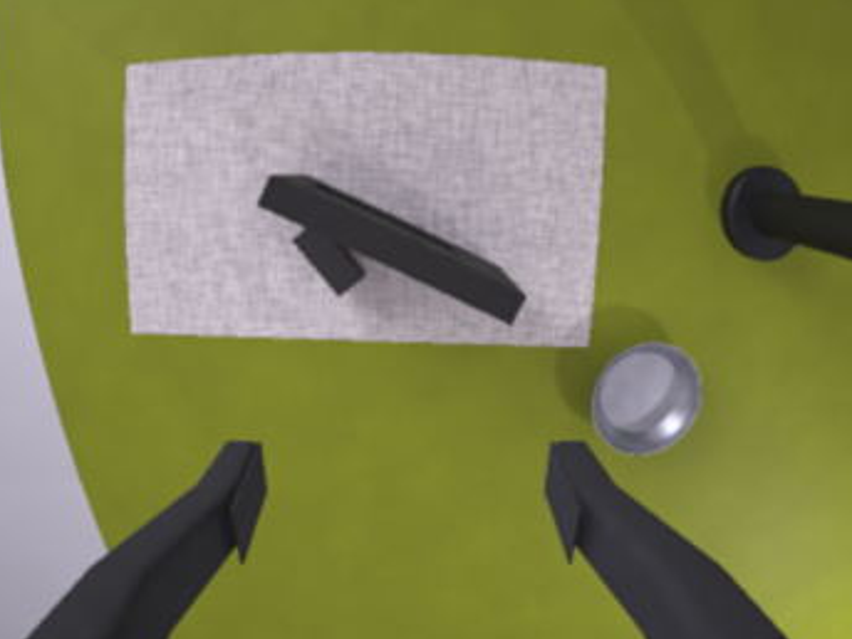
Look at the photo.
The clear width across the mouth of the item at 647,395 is 10.9 cm.
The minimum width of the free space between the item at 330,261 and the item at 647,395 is 22.7 cm.
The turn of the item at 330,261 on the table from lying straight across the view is 52°.
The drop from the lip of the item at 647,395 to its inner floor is 2.1 cm.
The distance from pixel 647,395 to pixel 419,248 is 29.9 cm.
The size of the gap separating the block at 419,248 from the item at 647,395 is 12.5 cm.
